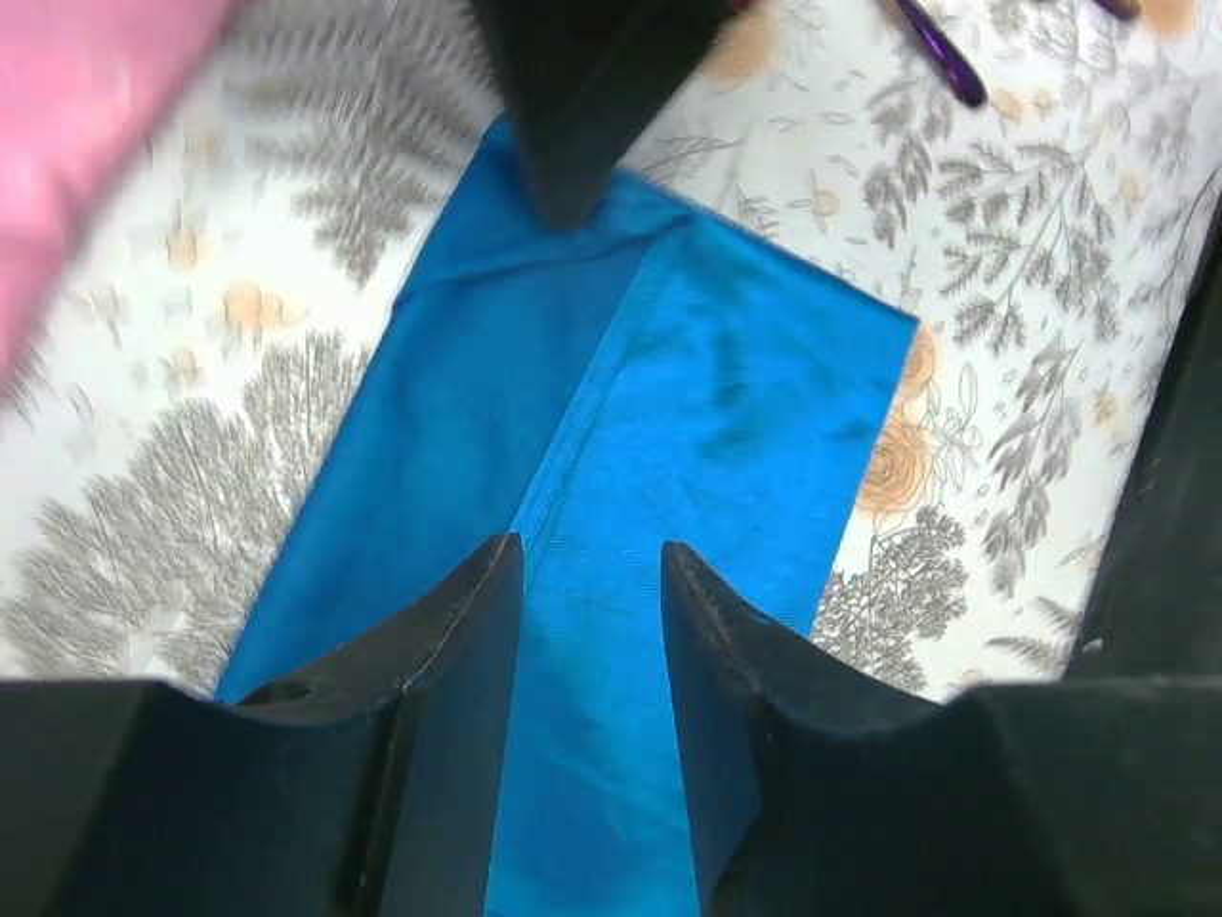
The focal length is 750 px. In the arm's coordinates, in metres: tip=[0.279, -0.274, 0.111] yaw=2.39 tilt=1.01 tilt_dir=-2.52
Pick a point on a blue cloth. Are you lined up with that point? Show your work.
Blue cloth: at (621, 386)
Where the gripper would land if lowered straight down: (505, 551)
Error right in the picture ≈ 0.039 m
Error up in the picture ≈ 0.055 m
Picture right, in the arm's axes = (cos(yaw), sin(yaw)) = (cos(2.39), sin(2.39)) = (-0.731, 0.683)
Picture up, in the arm's axes = (-sin(yaw), cos(yaw)) = (-0.683, -0.731)
Move = error right × picture right + error up × picture up = 0.039 × (-0.731, 0.683) + 0.055 × (-0.683, -0.731) = (-0.066, -0.014) m
Goal = tip + move = (0.279, -0.274) + (-0.066, -0.014) = (0.213, -0.288) m
Distance to move = √((-0.066)² + (-0.014)²) = 0.067 m
Lined up (within 0.02 m)? 0.067 ≥ 0.02, so no
